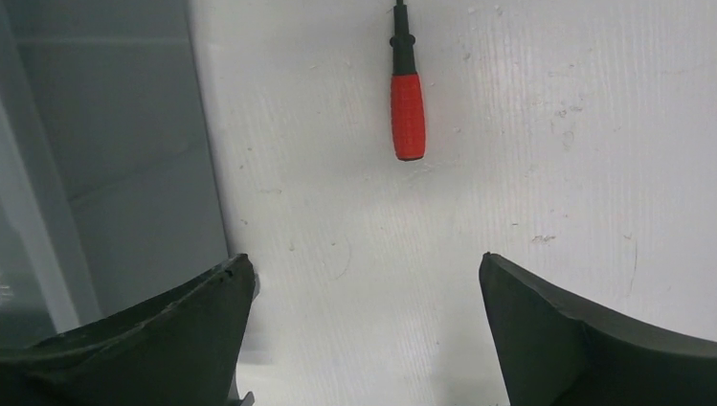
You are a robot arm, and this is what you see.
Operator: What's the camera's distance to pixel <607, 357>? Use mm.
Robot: 68 mm
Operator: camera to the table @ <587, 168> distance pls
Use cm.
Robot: 28.4 cm
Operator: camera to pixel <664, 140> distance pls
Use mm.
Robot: 269 mm
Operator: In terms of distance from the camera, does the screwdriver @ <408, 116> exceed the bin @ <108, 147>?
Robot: Yes
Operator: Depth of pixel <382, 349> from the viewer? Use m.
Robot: 0.369 m
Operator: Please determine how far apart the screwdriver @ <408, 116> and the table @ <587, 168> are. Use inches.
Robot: 5.2 in
